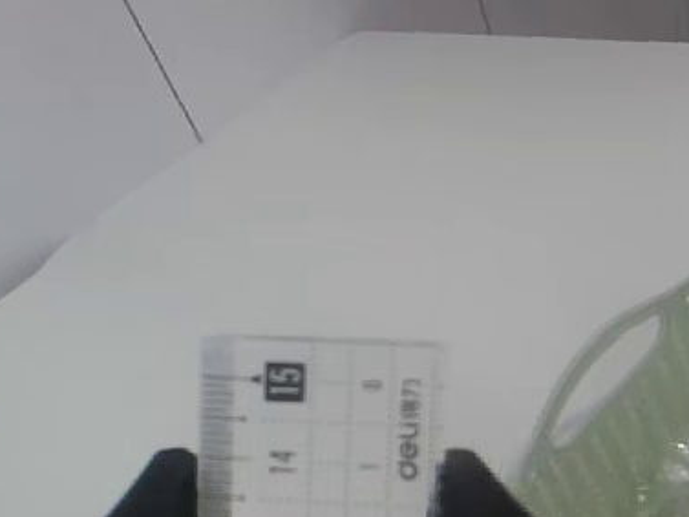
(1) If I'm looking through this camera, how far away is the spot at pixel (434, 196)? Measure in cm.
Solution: 66
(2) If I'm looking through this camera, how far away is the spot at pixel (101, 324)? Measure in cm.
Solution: 69
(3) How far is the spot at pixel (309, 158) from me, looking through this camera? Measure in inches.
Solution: 31
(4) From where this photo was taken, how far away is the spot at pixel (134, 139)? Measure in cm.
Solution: 87
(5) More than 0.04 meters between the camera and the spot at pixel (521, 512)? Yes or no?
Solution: Yes.
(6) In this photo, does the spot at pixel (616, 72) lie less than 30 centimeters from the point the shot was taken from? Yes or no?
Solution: No.
